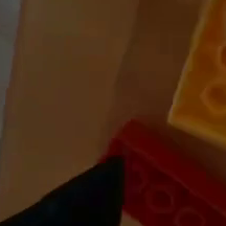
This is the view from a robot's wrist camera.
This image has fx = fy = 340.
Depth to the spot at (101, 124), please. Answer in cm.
17.5 cm
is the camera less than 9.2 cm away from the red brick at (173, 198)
No
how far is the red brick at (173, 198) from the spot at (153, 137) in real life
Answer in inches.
1.2 in
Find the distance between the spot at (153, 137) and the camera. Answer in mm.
156 mm
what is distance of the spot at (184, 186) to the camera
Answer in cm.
13.8 cm
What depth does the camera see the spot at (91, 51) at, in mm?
164 mm
